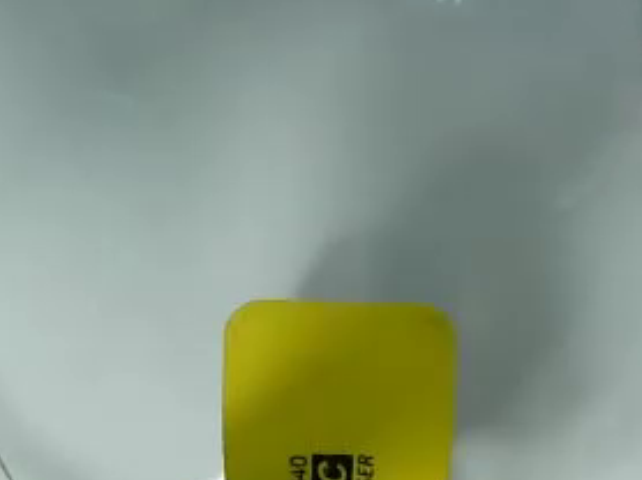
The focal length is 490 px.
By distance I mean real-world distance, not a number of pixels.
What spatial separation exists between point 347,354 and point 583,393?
102 millimetres

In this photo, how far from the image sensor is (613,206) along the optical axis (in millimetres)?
154

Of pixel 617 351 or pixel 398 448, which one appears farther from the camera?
pixel 617 351

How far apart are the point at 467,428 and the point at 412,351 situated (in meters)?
0.07

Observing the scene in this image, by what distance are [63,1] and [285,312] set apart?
0.681ft

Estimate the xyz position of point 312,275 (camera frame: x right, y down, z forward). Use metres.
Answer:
(-0.003, 0.012, 0.159)

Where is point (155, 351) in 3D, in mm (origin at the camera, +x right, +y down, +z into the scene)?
(-57, 38, 159)

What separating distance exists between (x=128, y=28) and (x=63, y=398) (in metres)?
0.15

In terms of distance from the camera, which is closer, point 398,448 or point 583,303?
point 398,448

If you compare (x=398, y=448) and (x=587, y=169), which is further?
(x=587, y=169)

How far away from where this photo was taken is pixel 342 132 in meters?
0.17

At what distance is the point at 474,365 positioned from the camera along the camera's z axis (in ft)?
0.49

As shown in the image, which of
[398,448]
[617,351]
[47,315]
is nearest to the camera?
[398,448]

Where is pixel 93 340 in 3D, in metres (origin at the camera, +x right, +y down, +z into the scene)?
(-0.083, 0.035, 0.161)

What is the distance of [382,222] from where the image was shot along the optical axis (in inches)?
6.31

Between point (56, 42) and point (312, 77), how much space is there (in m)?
0.13

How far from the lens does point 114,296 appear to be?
0.16 metres

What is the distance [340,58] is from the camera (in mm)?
174

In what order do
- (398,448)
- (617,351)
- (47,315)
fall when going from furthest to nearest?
(47,315) → (617,351) → (398,448)

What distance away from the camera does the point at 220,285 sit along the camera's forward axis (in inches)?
6.34

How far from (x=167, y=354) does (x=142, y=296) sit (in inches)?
0.88

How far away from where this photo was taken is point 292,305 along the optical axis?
0.311 feet

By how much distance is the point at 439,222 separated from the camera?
159 millimetres
